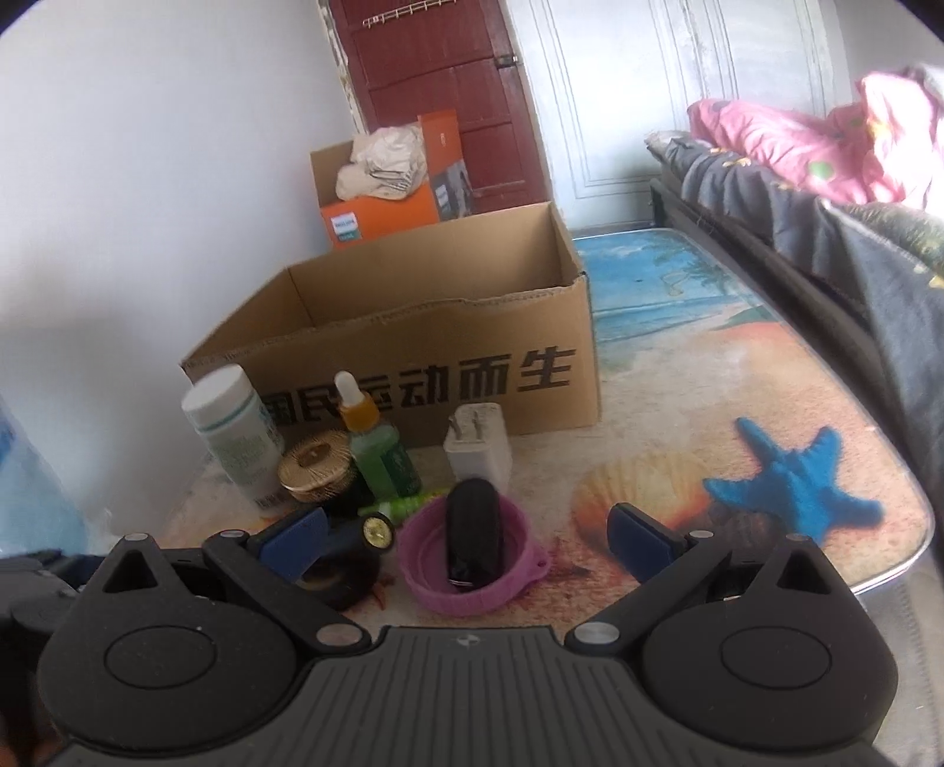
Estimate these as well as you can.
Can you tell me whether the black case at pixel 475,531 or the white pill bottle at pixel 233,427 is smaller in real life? the black case
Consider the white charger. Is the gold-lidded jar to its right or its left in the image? left
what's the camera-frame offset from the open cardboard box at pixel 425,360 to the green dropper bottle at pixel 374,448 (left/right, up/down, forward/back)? left by 1.1 in, down by 2.0 in, back by 0.8 in
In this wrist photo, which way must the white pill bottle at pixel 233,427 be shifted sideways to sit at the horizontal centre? right
